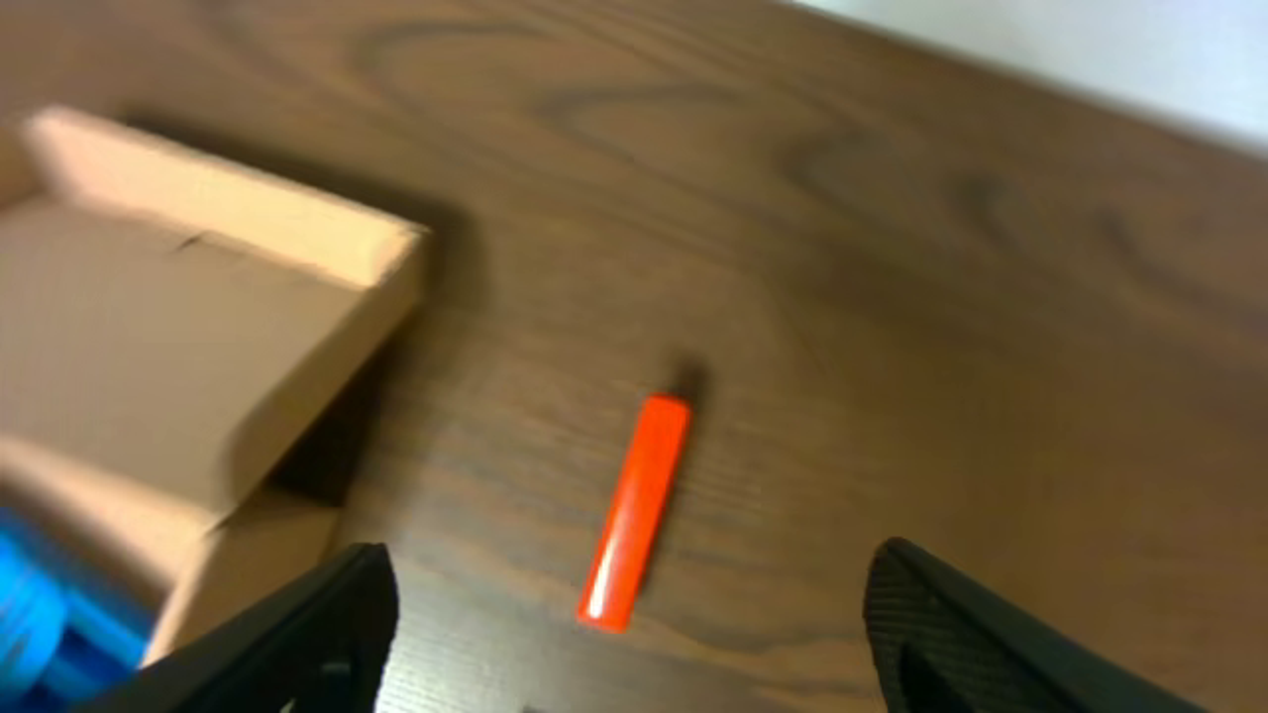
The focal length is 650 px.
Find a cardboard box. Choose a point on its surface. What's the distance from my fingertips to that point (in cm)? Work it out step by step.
Where the fingertips would meet: pixel (626, 590), depth: about 9.5 cm
Cardboard box: pixel (209, 286), depth: about 28.4 cm
Ahead = object depth - fingertip depth = 28.4 - 9.5 = 18.9 cm
Right of the fingertips: about -18.6 cm
Down from the fingertips: about -6.5 cm
Distance = sqrt(ahead^2 + right^2 + down^2) = sqrt(18.9^2 + (-18.6)^2 + (-6.5)^2) = 27.3 cm
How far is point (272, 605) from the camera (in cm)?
7.4
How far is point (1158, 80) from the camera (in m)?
0.330
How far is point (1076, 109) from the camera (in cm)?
34.1
